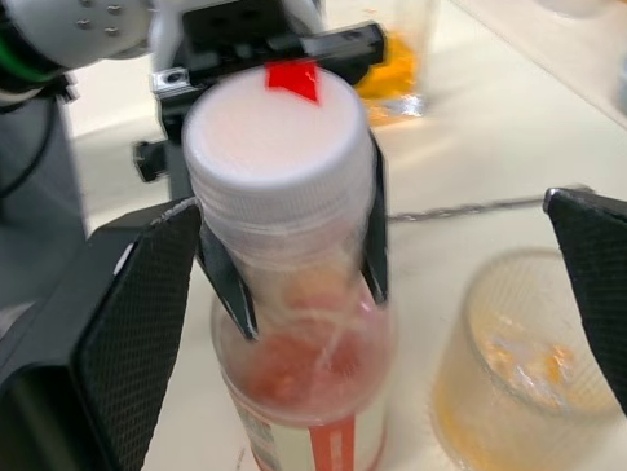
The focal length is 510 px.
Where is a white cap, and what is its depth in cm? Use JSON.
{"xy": [281, 163], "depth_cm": 9.4}
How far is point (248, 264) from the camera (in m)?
0.11
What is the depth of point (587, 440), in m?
0.16
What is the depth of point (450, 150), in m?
0.38
